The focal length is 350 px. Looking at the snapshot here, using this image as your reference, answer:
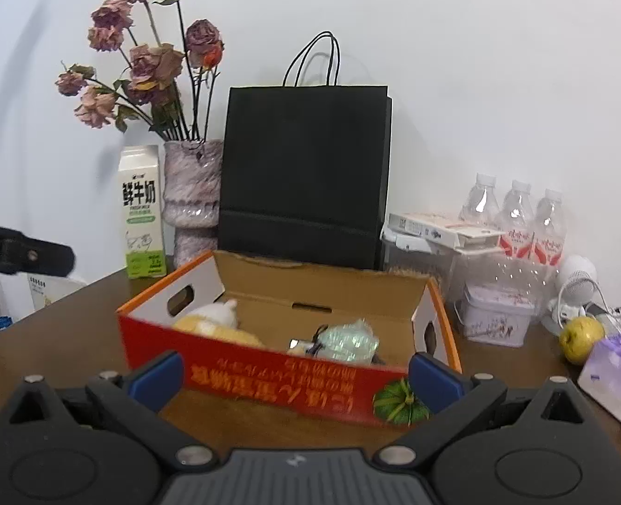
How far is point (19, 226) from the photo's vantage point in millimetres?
939

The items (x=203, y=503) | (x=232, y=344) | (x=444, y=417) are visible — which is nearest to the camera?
(x=203, y=503)

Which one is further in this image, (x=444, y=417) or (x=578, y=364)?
(x=578, y=364)

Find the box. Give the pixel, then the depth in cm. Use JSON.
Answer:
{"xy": [277, 370], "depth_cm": 27.5}

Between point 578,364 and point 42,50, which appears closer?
point 578,364

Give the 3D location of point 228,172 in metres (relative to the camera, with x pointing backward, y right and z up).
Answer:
(-0.516, -0.126, 0.125)

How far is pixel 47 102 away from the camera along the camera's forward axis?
2.455 ft

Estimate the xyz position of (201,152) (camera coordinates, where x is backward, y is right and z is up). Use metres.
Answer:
(-0.507, -0.169, 0.159)

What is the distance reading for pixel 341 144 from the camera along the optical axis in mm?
450

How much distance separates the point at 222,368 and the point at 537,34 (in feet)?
2.19

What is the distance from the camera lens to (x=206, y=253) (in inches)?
19.23

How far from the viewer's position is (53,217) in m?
0.85

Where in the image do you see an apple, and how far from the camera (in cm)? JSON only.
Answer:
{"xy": [581, 338], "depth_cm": 34.3}

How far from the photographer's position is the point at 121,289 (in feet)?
1.68

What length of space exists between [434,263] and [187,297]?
0.34 meters

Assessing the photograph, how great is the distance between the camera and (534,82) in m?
0.43

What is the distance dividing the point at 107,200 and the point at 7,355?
0.54m

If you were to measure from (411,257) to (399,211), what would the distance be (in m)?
0.12

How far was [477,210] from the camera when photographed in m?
0.49
